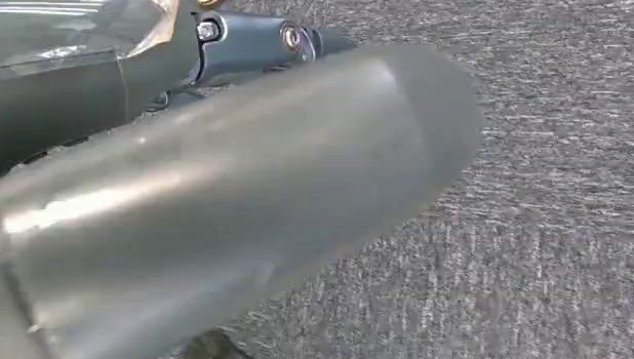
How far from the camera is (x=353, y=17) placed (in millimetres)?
786

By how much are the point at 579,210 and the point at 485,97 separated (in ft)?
0.680

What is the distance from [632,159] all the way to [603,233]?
10.8 cm

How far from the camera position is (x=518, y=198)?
655 mm

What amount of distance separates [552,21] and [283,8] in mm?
440

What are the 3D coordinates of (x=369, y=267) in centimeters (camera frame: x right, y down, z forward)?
(8.0, 13.6, 68.8)

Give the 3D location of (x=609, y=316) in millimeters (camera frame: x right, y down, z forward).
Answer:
(381, 180, 597)

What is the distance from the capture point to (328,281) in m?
0.699

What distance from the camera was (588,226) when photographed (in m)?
0.626

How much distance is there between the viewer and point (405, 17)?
0.760 meters

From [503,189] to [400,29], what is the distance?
1.016 ft

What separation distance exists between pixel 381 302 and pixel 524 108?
357mm

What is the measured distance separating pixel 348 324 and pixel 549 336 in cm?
27.4

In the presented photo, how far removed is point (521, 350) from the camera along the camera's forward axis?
613 mm

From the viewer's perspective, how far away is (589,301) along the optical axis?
0.606 meters

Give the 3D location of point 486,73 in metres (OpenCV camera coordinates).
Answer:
(0.257, -0.162, 0.705)

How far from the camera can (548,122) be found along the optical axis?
2.189ft

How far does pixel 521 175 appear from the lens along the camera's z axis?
0.660 meters
